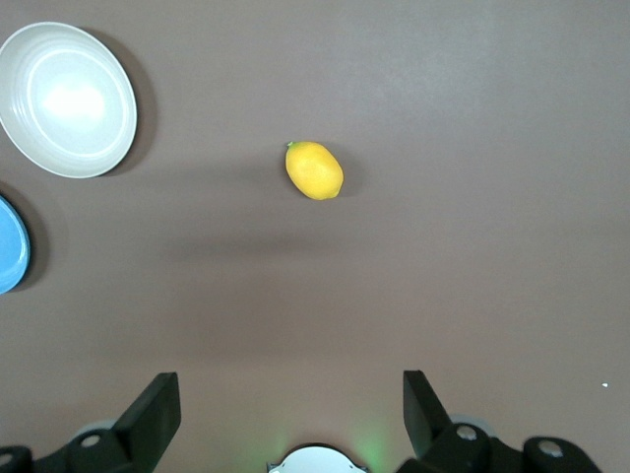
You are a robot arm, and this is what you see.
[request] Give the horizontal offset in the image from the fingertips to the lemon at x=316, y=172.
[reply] The left-right offset of the lemon at x=316, y=172 with respect to the end effector is 0.013 metres right.
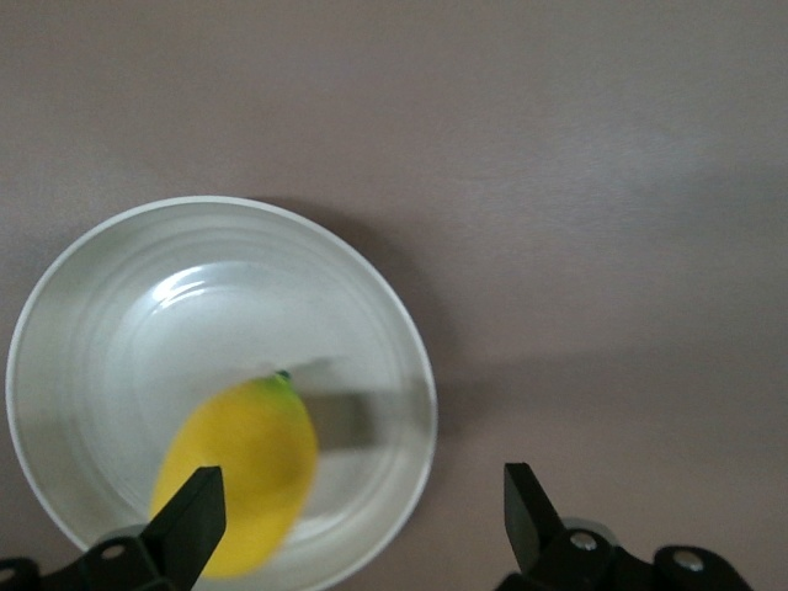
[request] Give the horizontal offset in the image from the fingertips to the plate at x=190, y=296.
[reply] The left-right offset of the plate at x=190, y=296 with respect to the end effector is 0.089 metres left.
